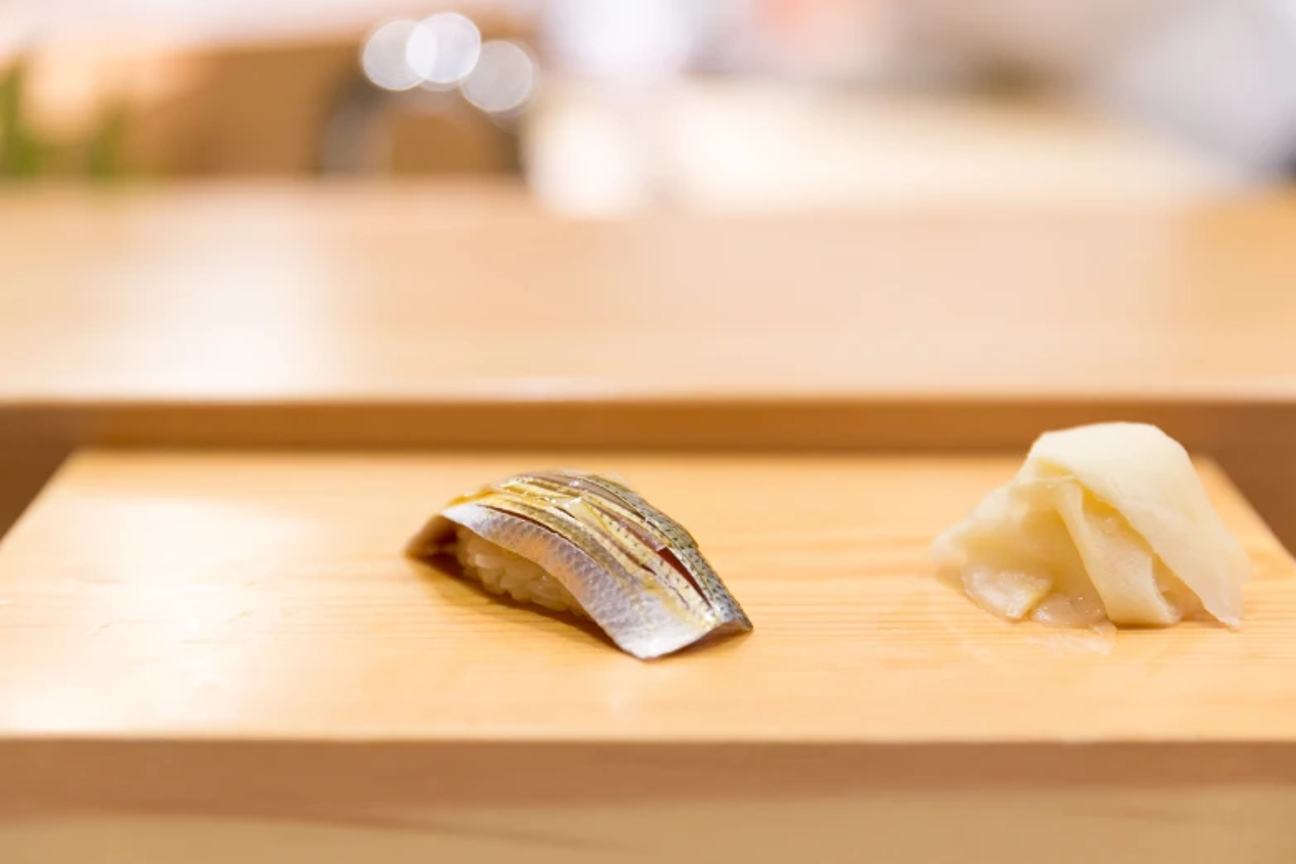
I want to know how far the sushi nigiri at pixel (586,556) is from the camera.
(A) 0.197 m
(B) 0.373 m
B
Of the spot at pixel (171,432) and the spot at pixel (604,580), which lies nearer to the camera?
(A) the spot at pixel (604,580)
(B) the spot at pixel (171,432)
A
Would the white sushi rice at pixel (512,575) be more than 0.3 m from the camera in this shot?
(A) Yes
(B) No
A
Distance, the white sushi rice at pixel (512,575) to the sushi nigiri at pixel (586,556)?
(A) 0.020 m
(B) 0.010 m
A
